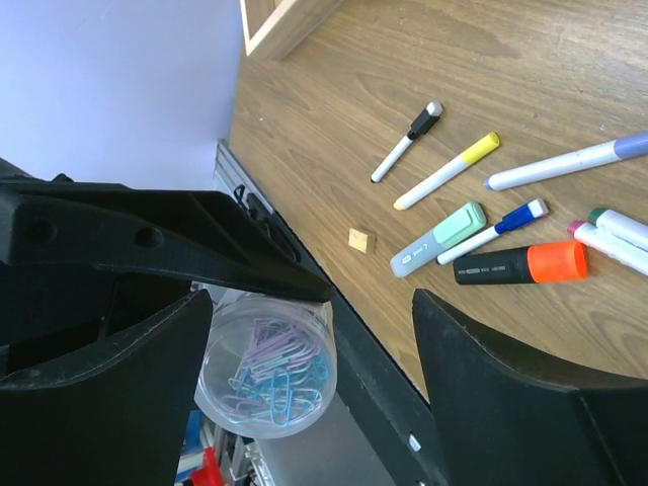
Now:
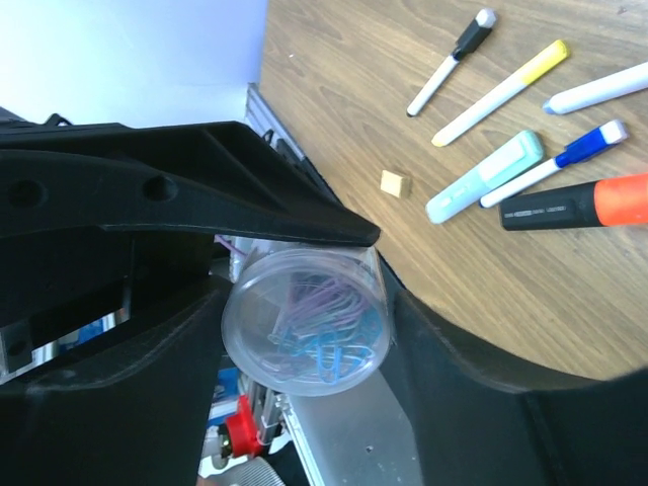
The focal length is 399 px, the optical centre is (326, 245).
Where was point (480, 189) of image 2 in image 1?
[436, 249]
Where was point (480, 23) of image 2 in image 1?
[430, 112]
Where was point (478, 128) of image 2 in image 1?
[432, 196]
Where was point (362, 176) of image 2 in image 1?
[331, 232]
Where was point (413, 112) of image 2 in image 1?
[376, 179]
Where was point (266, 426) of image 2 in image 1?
[235, 479]
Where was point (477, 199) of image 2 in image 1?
[434, 257]
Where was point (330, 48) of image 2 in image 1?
[299, 116]
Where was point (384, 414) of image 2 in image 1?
[356, 458]
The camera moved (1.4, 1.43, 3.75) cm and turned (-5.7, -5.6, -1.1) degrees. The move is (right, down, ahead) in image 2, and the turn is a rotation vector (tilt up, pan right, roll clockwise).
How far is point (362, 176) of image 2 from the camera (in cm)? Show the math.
In image 1: (331, 232)
Lens distortion: small
With the camera's turn undone = (331, 232) rotated by (5.7, 5.6, 1.1) degrees = (371, 192)
Shift in y = 192 − 176 = 16 px
Pixels from centre = 192 − 245 = -53 px
Depth = (focal length × move down − pixels from centre × move ahead) ÷ shift = (399 × 1.43 − (-53) × 3.75) ÷ 16 = (570.57 − (-198.75)) ÷ 16 = 769.32 ÷ 16 = 48.1 cm
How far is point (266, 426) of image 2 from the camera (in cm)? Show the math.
In image 1: (235, 479)
Lens distortion: small
With the camera's turn undone = (235, 479) rotated by (5.7, 5.6, 1.1) degrees = (275, 424)
Shift in x = 275 − 266 = 9 px, too small to triangulate
Estimated depth ≈ 96.6 cm
